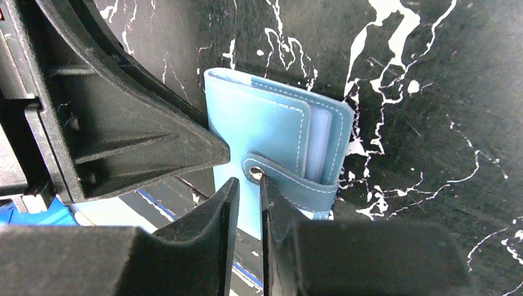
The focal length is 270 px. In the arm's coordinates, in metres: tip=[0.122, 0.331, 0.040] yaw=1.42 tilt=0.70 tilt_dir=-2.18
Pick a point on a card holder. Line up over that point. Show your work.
Card holder: pixel (282, 126)
Where the gripper would land: (253, 177)
Gap right in the image ~ 0.015 m
Gap up in the image ~ 0.036 m
Image right, in the arm's axes = (cos(yaw), sin(yaw)) = (cos(1.42), sin(1.42)) = (0.150, 0.989)
Image up, in the arm's axes = (-sin(yaw), cos(yaw)) = (-0.989, 0.150)
Move = gap right * image right + gap up * image up = 0.015 * (0.150, 0.989) + 0.036 * (-0.989, 0.150) = (-0.033, 0.020) m
Target = tip + move = (0.122, 0.331) + (-0.033, 0.020) = (0.089, 0.351) m
Length of the move = sqrt((-0.033)**2 + 0.020**2) = 0.039 m
Lined up before moving (within 0.02 m)? 0.039 >= 0.02, so no
